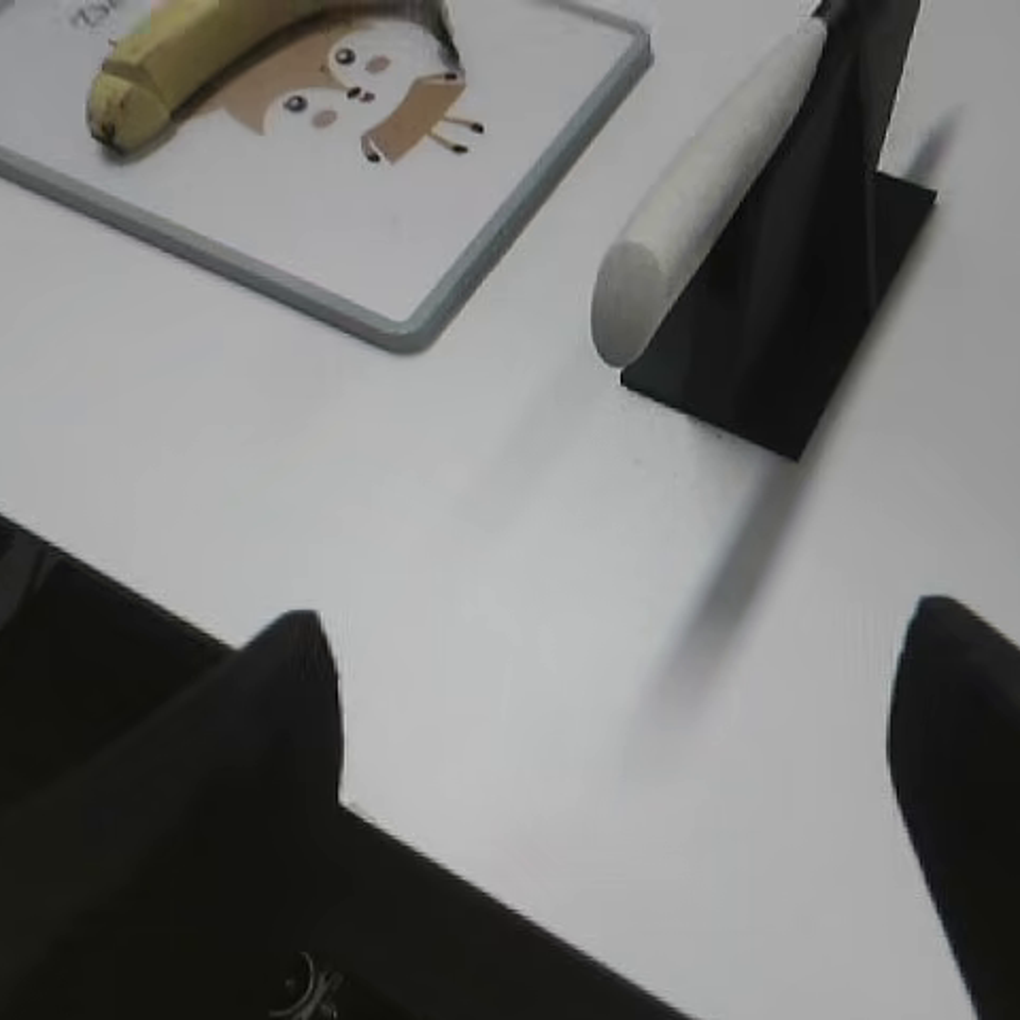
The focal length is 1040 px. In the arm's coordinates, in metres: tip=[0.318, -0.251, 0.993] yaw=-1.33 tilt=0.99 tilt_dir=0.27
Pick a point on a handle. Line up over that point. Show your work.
Handle: at (712, 181)
Where the gripper would land: (650, 956)
Offset right in the image ≈ 0.023 m
Offset up in the image ≈ 0.158 m
Image right, in the arm's axes = (cos(yaw), sin(yaw)) = (cos(-1.33), sin(-1.33)) = (0.238, -0.971)
Image up, in the arm's axes = (-sin(yaw), cos(yaw)) = (0.971, 0.238)
Move = offset right × image right + offset up × image up = 0.023 × (0.238, -0.971) + 0.158 × (0.971, 0.238) = (0.159, 0.015) m
New position = tip + move = (0.318, -0.251) + (0.159, 0.015) = (0.477, -0.236) m
Distance to move = √(0.159² + 0.015²) = 0.160 m
Lined up before the move (within 0.02 m)? 0.160 ≥ 0.02, so no
